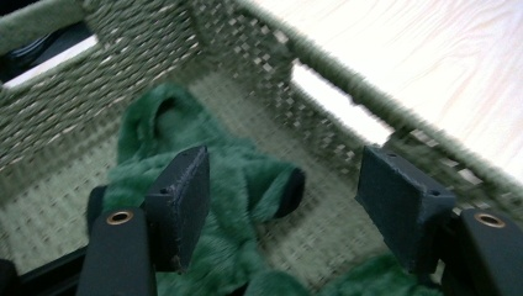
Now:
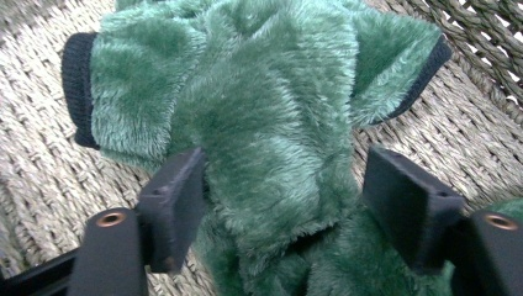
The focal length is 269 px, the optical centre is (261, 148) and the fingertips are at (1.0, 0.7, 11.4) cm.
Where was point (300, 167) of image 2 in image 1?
[222, 251]
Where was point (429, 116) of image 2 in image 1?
[303, 224]
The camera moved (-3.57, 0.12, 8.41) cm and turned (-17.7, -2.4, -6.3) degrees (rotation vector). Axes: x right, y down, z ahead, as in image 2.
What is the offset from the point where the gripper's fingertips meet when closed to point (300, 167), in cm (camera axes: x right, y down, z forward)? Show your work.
Same point in image 1: (222, 251)
Lens distortion: small
With the camera's turn undone = (222, 251) rotated by (17.7, 2.4, 6.3) degrees = (230, 159)
Shift in x = 230 - 300 = -70 px
Pixels from centre = 230 - 261 = -31 px
Depth = (focal length * move right - pixels from centre * move ahead) / shift = (269 * (-3.57) - (-31) * 8.41) / (-70) = (-960.33 - (-260.71)) / (-70) = -699.62 / (-70) = 10.0 cm
Right of the camera = (x - centre x) * depth / focal length = (300 - 261) * 10.0 / 269 = 1.4 cm
Down from the camera = (y - centre y) * depth / focal length = (167 - 148) * 10.0 / 269 = 0.7 cm
From the fingertips = (right, down, depth) - fingertips = (1.4, 0.7, 10.0) - (1.0, 0.7, 11.4) = (0.4, 0.0, -1.4) cm
Would closing now pinch that exact spot? yes
